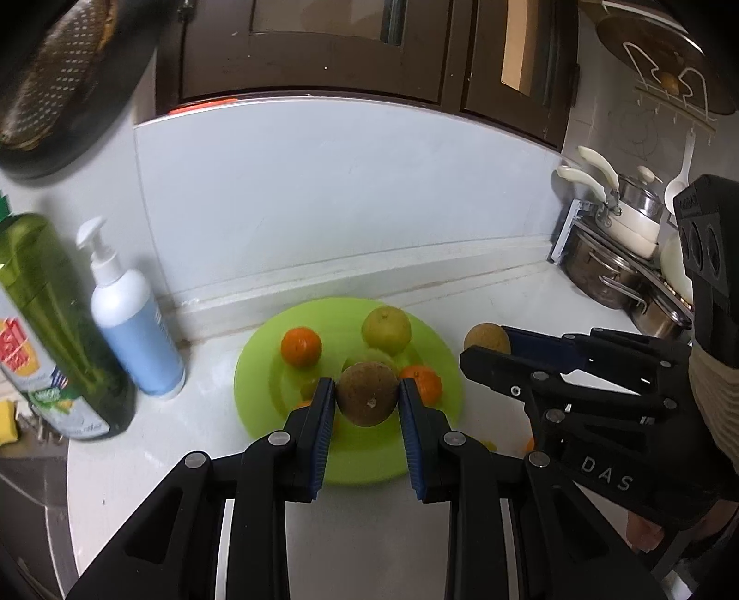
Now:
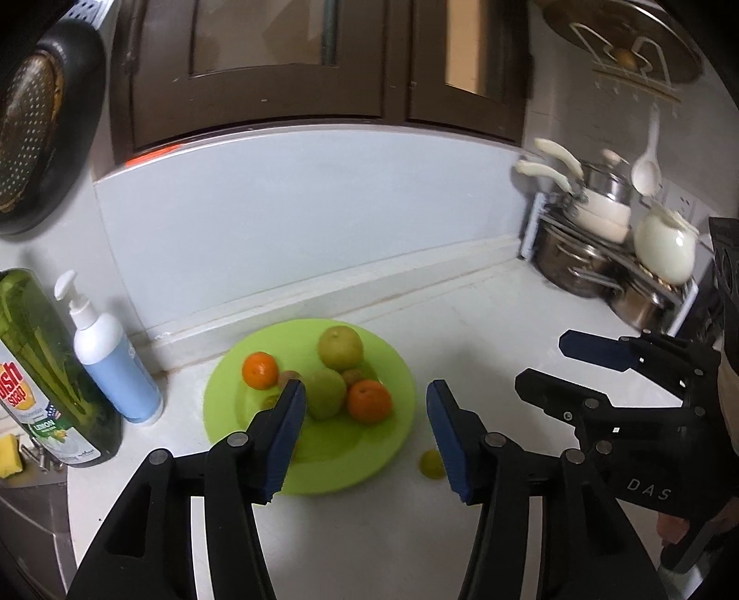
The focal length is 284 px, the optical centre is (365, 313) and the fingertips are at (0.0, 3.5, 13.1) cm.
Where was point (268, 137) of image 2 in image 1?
[326, 106]
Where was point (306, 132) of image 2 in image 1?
[365, 107]
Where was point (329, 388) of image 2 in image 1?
[382, 370]
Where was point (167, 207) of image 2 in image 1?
[214, 162]
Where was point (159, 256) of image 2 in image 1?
[198, 213]
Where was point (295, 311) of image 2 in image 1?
[335, 288]
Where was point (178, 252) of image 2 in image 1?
[221, 212]
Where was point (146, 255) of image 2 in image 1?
[184, 211]
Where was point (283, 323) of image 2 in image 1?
[323, 299]
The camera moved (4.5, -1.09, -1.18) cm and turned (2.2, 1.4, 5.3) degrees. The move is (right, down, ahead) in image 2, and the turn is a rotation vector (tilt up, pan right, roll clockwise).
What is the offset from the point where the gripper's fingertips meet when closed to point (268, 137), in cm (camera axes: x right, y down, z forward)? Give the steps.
Same point in image 1: (326, 106)
Lens distortion: too large to triangulate
Depth ~ 23.5 cm
Right of the camera ~ -9.8 cm
Down from the camera ~ -17.7 cm
From the fingertips = (right, down, depth) - fingertips = (-9.8, -17.7, 23.5) - (0.0, 3.5, 13.1) = (-9.8, -21.2, 10.4) cm
Would the fingertips close on that exact spot? no
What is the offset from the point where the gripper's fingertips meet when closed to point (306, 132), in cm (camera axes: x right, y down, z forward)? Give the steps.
Same point in image 1: (365, 107)
Lens distortion: too large to triangulate
Depth ~ 25.2 cm
Right of the camera ~ -6.2 cm
Down from the camera ~ -19.2 cm
From the fingertips = (right, down, depth) - fingertips = (-6.2, -19.2, 25.2) - (0.0, 3.5, 13.1) = (-6.2, -22.7, 12.1) cm
Would the fingertips close on that exact spot? no
